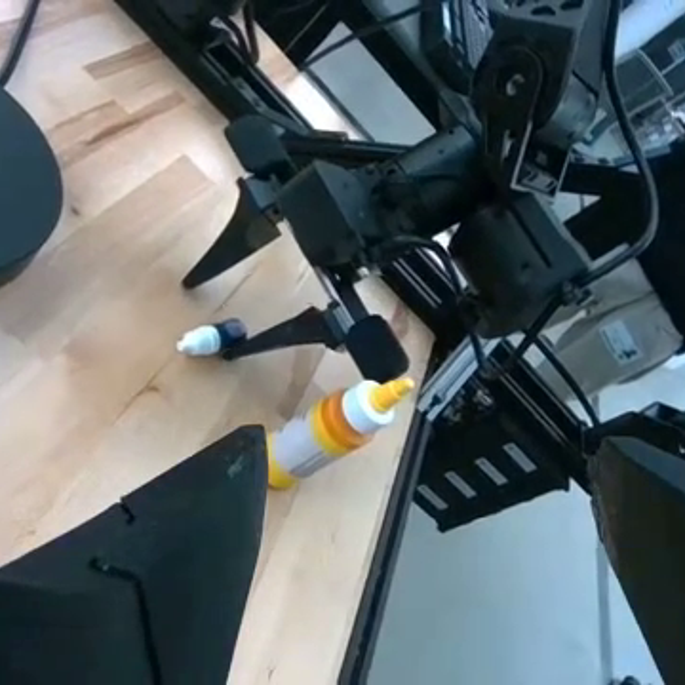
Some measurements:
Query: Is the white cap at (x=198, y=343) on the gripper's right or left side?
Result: left
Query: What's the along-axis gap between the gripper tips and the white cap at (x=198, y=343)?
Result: roughly 25.7 centimetres
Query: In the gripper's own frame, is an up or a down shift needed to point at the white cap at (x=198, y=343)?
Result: down
